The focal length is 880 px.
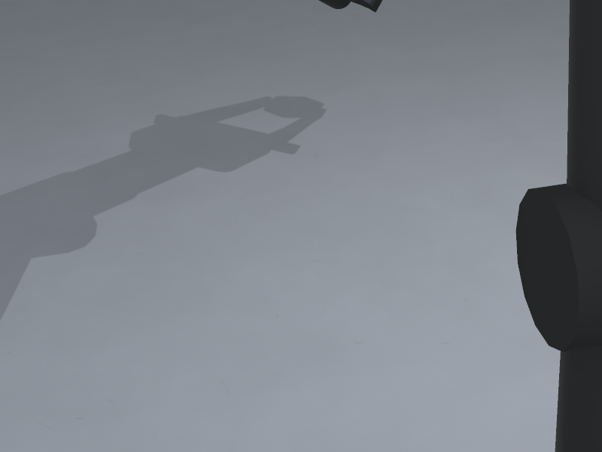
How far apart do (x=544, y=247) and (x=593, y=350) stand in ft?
0.14

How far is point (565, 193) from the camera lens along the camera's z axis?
0.31 meters

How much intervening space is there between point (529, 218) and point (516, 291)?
0.29m

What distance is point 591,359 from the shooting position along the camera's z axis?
1.085ft

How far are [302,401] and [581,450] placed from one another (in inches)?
8.29

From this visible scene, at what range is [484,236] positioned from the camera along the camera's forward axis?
69.0 centimetres

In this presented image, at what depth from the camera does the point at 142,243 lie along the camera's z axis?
73.1 centimetres

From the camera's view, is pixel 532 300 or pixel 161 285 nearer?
pixel 532 300

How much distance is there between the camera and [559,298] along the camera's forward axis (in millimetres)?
315

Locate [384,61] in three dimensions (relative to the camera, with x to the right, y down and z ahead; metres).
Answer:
(0.105, -0.207, 1.112)

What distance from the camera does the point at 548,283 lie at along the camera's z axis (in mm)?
324

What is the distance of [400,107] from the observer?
0.96 m

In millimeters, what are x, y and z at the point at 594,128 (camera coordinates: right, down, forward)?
(98, -33, 296)

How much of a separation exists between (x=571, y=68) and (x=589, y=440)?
0.15 meters

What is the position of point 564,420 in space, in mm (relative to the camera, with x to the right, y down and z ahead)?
(107, 79, 357)

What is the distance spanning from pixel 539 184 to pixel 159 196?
0.34 m

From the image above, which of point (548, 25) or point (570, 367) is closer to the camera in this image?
point (570, 367)

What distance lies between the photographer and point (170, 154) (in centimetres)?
89.9

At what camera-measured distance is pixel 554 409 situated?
504 millimetres

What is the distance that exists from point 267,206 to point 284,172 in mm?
71

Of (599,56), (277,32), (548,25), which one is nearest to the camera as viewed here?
(599,56)

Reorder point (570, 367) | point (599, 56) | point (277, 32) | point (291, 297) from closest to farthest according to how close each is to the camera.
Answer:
point (599, 56) → point (570, 367) → point (291, 297) → point (277, 32)
